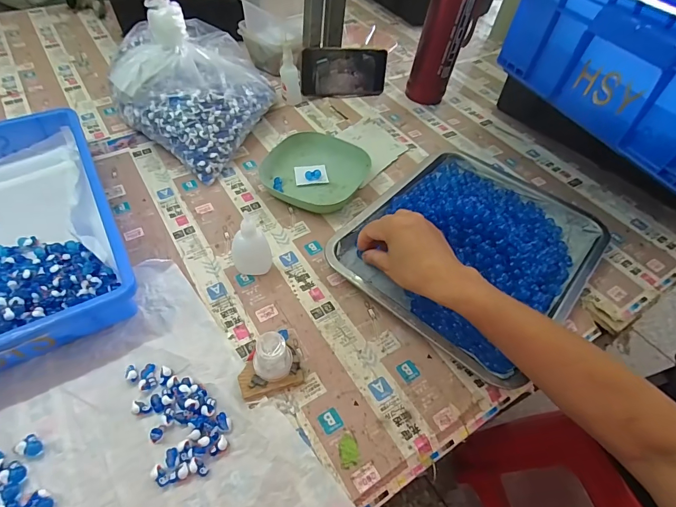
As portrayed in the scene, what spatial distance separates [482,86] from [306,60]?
1.266 ft

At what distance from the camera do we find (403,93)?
746 millimetres

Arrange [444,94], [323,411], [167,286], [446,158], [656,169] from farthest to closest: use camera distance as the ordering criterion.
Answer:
[444,94] → [446,158] → [656,169] → [167,286] → [323,411]

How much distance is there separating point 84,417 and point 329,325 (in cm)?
25.1

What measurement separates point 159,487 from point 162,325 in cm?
15.6

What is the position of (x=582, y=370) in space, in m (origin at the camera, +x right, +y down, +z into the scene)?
(0.203, 0.098, 0.319)

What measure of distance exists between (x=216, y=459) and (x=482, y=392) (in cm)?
26.4

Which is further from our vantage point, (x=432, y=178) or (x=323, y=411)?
(x=432, y=178)

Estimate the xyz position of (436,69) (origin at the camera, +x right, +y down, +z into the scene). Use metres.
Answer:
(0.175, -0.328, 0.686)

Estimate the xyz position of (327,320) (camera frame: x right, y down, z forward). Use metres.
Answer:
(-0.013, 0.076, 0.418)

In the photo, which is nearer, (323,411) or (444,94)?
(323,411)

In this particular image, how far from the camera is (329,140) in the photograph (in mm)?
581

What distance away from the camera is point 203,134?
1.711ft

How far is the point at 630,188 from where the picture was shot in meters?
0.622

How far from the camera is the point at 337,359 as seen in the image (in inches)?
15.39

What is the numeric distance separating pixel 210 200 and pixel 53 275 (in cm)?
21.0

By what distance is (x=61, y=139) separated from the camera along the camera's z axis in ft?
1.735

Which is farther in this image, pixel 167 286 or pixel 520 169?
pixel 520 169

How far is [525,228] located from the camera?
0.494 metres

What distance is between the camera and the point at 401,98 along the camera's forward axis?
733 millimetres

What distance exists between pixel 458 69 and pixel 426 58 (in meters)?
0.184

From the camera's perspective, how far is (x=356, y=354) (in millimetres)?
396

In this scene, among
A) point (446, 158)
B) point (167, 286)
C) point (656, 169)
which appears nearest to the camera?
point (167, 286)
